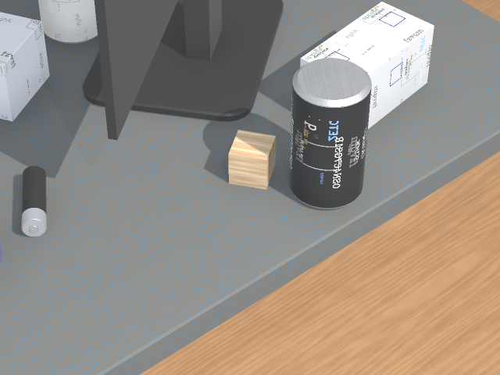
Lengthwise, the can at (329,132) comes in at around 5in.
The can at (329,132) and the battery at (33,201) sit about 10in from each other.
